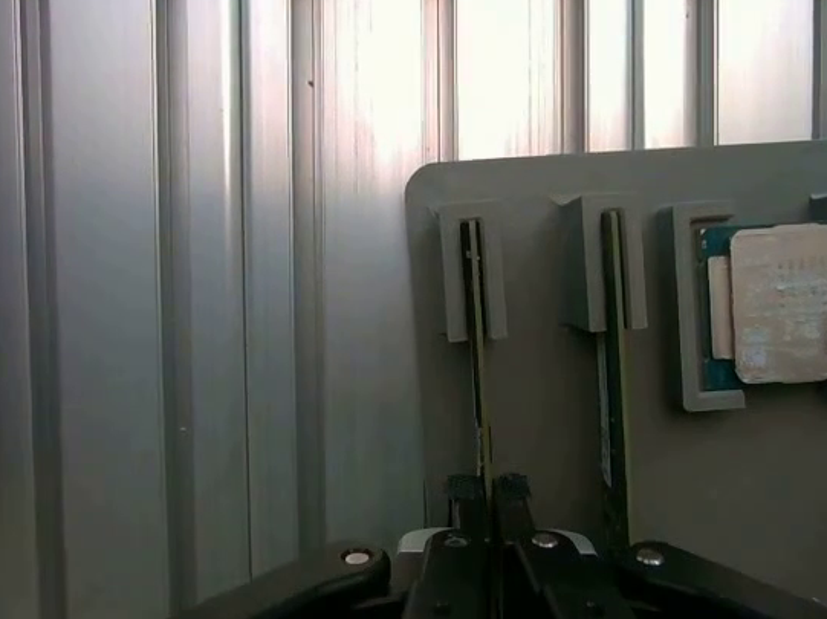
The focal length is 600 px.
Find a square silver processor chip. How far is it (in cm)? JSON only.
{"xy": [803, 288], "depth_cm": 16.4}
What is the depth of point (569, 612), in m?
0.08
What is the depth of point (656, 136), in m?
0.18
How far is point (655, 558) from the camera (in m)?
0.10
